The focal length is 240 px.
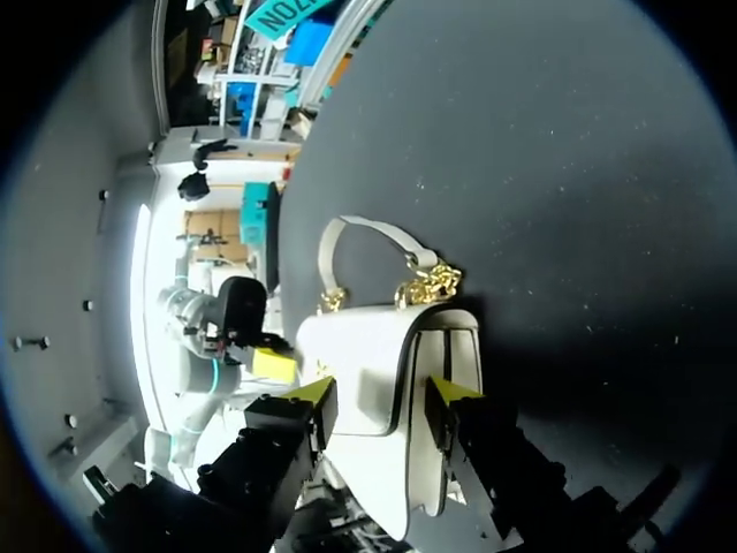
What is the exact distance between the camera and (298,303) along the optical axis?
0.482 m

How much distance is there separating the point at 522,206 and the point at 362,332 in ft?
0.325

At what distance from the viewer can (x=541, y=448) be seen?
0.078 m

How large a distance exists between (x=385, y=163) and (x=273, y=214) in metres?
1.343

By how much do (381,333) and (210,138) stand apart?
3.974 metres

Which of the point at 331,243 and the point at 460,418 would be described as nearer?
the point at 460,418

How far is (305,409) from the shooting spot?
0.075 metres

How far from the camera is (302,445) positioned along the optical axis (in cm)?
6.1

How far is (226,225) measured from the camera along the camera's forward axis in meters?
2.792

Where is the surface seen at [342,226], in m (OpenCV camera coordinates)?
(-0.044, -0.068, 0.266)

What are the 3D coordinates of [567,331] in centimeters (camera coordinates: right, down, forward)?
(7.5, 1.8, 7.7)

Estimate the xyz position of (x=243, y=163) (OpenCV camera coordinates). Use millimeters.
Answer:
(-1907, -1710, 2672)

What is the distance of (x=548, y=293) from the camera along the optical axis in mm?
85

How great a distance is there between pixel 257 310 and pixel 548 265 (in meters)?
0.327

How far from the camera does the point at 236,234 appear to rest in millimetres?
2847

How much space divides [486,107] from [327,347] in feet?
0.597

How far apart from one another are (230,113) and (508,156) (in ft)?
13.276

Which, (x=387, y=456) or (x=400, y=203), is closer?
(x=387, y=456)

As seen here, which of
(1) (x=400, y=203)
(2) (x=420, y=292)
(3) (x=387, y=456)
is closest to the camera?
(3) (x=387, y=456)

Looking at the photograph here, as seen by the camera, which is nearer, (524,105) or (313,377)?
(524,105)

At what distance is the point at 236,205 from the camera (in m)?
2.882

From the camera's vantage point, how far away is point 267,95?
2.176m

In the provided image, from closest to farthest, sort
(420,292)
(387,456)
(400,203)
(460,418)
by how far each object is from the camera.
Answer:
(460,418) < (387,456) < (420,292) < (400,203)
